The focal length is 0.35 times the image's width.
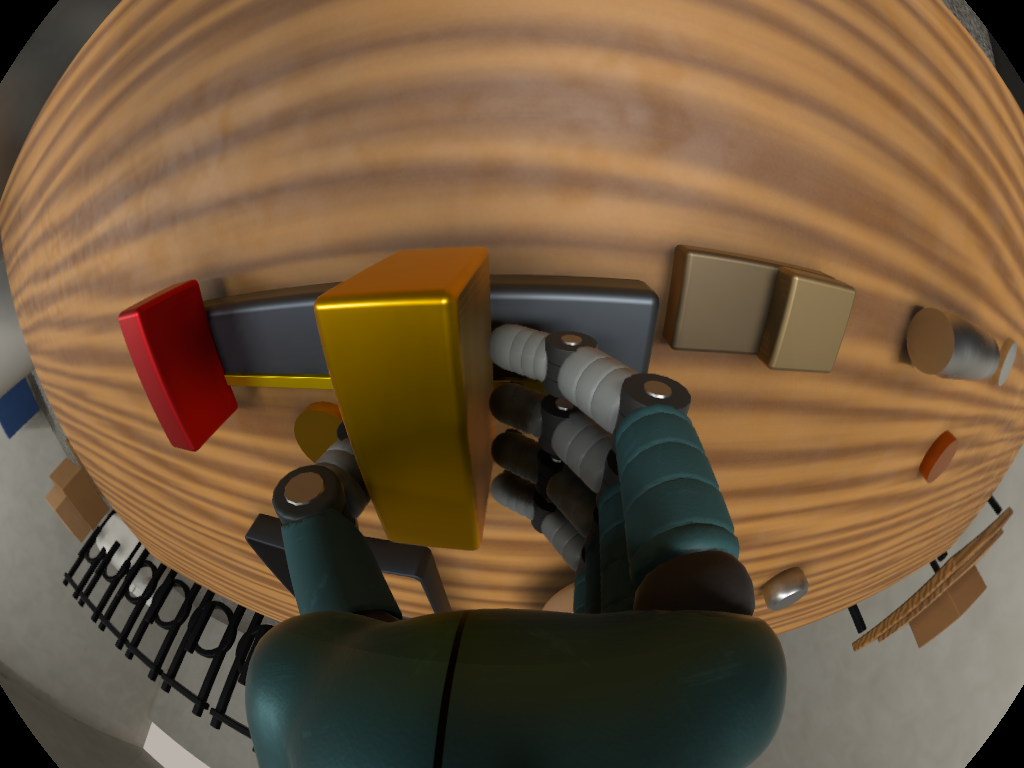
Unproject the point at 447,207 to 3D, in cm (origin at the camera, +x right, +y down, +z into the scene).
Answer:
(-3.0, -8.1, 14.9)

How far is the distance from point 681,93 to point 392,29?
13.7 centimetres

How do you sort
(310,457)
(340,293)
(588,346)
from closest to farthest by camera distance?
1. (340,293)
2. (588,346)
3. (310,457)

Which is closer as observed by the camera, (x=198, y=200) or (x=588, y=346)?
(x=588, y=346)

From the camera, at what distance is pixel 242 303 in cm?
15.5

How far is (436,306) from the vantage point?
0.070 meters

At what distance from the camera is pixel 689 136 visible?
0.400 feet

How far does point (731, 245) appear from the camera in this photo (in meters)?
0.146

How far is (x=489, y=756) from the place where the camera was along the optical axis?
0.056 ft

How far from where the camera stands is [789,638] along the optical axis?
2452 millimetres

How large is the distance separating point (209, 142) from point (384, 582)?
0.246 meters

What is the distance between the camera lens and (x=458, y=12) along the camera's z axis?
97 mm

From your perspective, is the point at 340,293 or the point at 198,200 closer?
the point at 340,293

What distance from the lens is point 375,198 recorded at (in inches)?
5.77

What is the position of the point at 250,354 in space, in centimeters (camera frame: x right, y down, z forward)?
(-15.1, -1.7, 16.8)

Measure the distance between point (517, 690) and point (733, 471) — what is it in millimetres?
259

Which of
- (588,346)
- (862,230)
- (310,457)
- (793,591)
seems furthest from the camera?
(793,591)

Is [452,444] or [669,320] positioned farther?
[669,320]

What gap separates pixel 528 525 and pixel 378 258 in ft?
0.691

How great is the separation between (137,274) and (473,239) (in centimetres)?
28.3

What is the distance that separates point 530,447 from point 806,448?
0.773 ft

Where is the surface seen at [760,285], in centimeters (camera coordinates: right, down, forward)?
(11.9, -4.7, 13.8)

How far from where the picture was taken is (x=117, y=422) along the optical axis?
26.0cm
